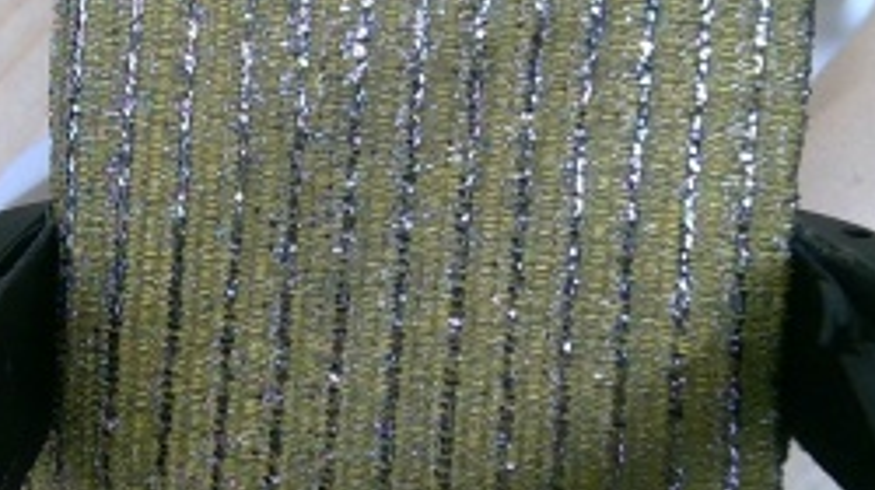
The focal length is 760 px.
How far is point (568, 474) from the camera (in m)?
0.08
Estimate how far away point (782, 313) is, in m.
0.08
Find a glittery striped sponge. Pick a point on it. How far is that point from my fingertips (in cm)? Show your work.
Where the fingertips would meet: pixel (408, 243), depth ≈ 11.2 cm
Glittery striped sponge: pixel (428, 78), depth ≈ 7.8 cm
Forward = object depth − fingertip depth = 7.8 − 11.2 = -3.4 cm
Right of the fingertips ≈ -0.1 cm
Down from the fingertips ≈ -1.9 cm
Total distance = √(forward² + right² + down²) = √((-3.4)² + (-0.1)² + (-1.9)²) = 3.9 cm
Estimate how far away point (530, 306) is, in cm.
7.8
